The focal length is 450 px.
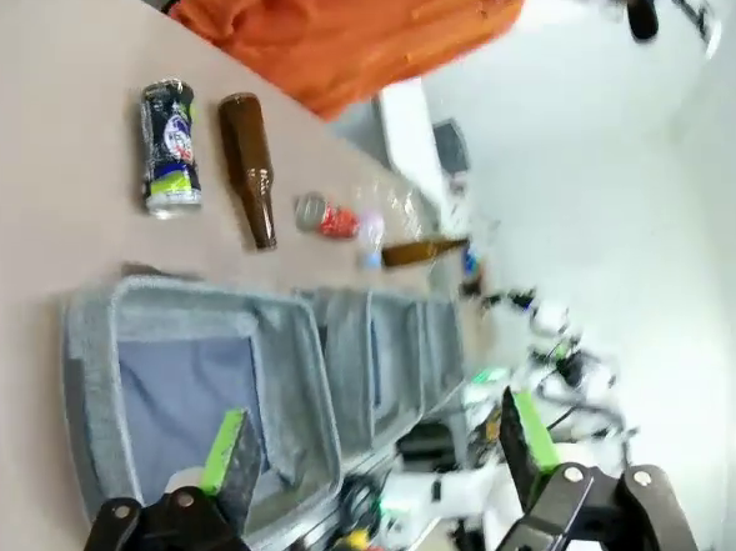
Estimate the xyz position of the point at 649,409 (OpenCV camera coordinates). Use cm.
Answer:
(233.7, 108.7, 313.0)

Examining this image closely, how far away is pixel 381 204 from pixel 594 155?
3116 millimetres

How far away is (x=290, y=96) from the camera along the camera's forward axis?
0.729 meters

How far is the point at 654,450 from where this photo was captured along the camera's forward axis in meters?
3.075

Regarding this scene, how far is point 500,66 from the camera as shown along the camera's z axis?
2538 mm

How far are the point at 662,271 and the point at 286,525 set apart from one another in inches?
147.36

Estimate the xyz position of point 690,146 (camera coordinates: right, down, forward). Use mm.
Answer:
(2540, -1036, 2828)

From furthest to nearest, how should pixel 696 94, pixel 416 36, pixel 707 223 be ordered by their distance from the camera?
pixel 707 223
pixel 696 94
pixel 416 36

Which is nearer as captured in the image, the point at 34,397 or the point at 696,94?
the point at 34,397

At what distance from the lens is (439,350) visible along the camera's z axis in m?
1.161

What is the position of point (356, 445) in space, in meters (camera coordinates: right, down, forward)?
(-0.014, 0.217, 0.552)

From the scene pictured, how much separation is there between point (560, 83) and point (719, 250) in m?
1.807

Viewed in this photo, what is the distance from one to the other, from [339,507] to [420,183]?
1.028m

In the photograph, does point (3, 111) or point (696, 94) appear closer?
point (3, 111)

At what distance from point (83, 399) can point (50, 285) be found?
9.6 cm

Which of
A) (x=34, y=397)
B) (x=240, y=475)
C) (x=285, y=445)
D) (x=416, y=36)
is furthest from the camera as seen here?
(x=416, y=36)

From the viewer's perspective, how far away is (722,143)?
224.7cm

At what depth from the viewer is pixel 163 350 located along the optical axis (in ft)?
1.254

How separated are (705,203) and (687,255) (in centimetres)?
46.8

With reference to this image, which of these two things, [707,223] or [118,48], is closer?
[118,48]

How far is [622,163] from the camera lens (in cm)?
328.8

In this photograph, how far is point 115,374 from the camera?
0.813ft

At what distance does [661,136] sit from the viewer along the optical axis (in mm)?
3136
